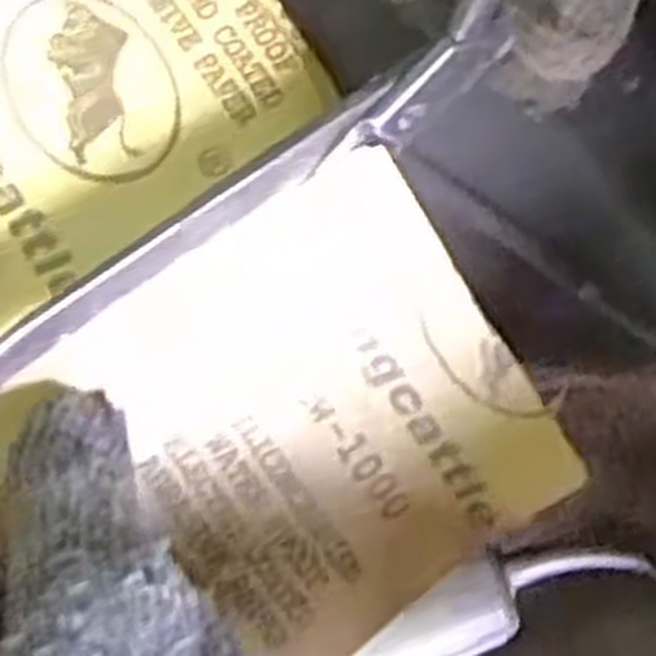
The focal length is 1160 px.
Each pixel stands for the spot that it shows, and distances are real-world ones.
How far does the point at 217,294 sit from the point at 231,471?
0.047 m

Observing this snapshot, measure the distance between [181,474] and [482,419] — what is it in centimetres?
8.3

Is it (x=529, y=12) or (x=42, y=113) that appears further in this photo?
(x=42, y=113)

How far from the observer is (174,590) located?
0.839ft

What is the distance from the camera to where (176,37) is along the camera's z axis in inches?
12.51

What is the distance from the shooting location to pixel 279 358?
0.320 metres

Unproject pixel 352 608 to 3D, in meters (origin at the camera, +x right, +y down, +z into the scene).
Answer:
(0.007, 0.075, 0.330)

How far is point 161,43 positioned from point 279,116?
0.039m

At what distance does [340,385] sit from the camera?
324 millimetres

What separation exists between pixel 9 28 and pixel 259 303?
4.08 inches

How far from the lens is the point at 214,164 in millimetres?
312

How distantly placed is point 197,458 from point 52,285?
59 millimetres

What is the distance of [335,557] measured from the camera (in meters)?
0.330

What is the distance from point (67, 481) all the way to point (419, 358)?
0.100 m

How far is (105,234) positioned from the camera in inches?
12.21

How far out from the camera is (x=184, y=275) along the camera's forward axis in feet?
1.018

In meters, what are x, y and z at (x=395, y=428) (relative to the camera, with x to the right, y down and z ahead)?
(0.019, 0.027, 0.327)

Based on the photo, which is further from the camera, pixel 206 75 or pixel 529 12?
pixel 206 75

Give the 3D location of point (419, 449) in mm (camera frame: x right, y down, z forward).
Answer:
(26, 33, 328)

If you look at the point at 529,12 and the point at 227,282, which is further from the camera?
the point at 227,282

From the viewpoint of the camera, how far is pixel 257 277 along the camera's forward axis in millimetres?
315
